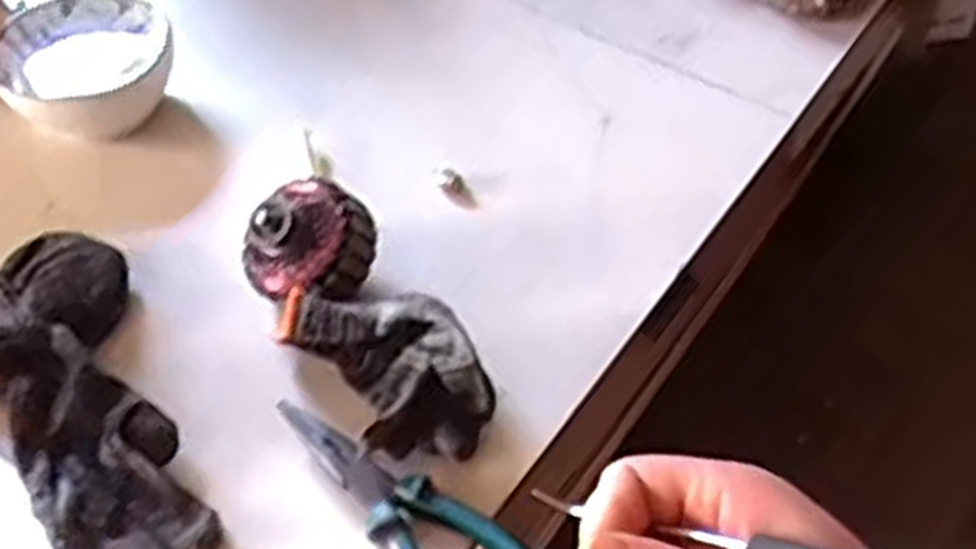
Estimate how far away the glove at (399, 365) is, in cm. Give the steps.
Edges: (313, 290), (463, 462)
Real size ≈ 12.6 cm
Apparent size = √((463 − 313)² + (462 − 290)²) = 228 px
Focal length ≈ 1120 px
Depth = focal length × real size / apparent size = 1120 × 12.6 / 228 = 61.9 cm
